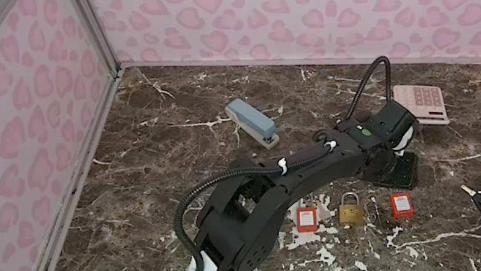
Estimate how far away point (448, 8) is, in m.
1.145
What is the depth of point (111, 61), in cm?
123.4
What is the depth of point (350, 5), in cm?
113.2
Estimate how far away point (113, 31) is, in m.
1.189
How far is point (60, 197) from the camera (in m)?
1.028
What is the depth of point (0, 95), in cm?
85.1
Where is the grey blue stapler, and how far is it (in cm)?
(257, 125), 103.3 cm
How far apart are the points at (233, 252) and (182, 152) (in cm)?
53.4
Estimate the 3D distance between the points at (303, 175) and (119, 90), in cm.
76.8
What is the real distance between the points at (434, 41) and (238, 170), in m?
0.809
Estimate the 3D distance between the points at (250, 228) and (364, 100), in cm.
64.4
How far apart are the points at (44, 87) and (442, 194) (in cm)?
88.3
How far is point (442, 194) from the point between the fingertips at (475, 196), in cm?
17.5
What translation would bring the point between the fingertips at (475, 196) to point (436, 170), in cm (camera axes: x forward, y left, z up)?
21.2, 0.9, 1.5
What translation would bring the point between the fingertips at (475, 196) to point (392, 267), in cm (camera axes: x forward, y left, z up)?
7.2, 13.3, -15.0
